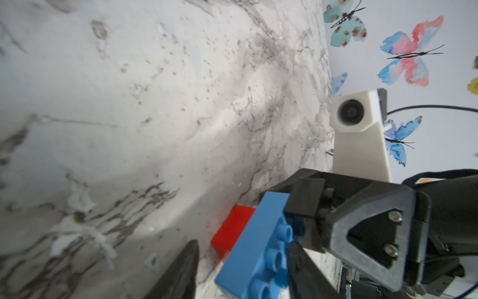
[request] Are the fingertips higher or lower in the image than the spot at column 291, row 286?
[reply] Higher.
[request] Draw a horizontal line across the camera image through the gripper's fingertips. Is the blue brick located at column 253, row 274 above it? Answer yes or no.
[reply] No.
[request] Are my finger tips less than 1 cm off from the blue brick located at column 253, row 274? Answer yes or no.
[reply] No.
